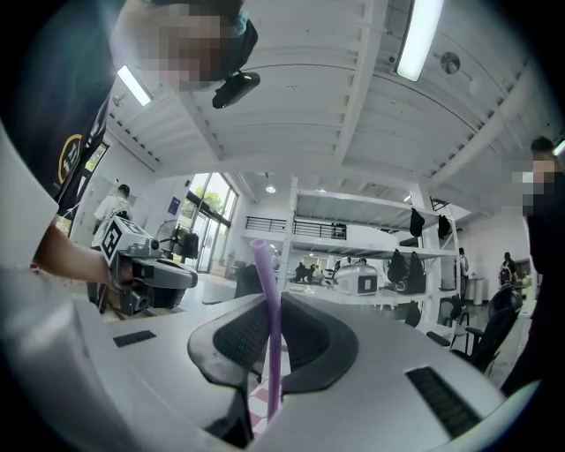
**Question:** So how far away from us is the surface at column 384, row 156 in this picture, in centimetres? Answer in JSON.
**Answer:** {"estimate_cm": 164.3}

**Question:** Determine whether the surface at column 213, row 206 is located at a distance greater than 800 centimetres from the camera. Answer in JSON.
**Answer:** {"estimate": false}

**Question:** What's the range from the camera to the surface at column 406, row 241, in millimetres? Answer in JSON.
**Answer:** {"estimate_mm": 3677}

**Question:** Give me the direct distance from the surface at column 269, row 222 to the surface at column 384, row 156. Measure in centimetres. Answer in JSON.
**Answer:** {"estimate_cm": 558.0}

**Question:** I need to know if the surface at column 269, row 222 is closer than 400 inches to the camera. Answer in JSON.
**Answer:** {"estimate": true}

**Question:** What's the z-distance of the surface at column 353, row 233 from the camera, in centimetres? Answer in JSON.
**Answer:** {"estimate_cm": 568.4}

